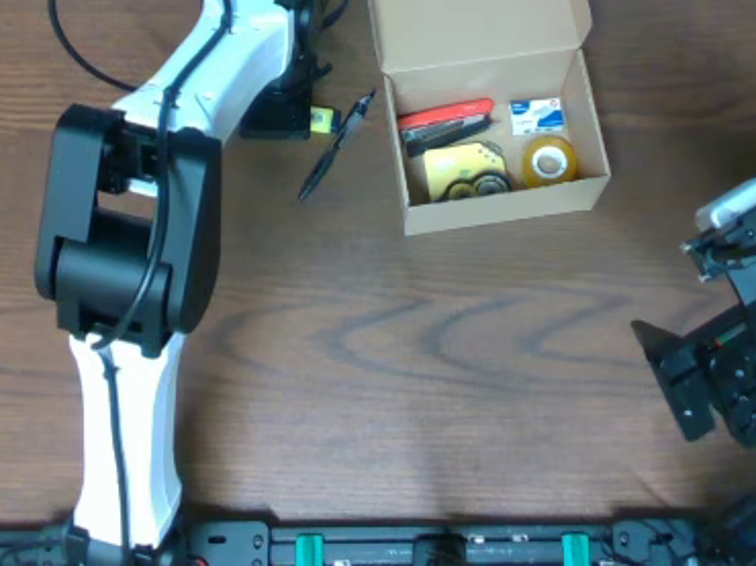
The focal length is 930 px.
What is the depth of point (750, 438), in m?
0.51
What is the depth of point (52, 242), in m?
0.54
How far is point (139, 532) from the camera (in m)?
0.66
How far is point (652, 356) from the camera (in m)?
0.51
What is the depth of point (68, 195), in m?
0.53
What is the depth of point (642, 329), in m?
0.56
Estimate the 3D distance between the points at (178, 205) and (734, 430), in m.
0.33
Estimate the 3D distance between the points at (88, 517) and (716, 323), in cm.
45.1
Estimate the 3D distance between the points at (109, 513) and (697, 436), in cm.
40.3
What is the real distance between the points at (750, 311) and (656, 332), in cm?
5.8
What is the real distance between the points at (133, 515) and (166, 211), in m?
0.25
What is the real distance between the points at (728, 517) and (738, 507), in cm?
1.3
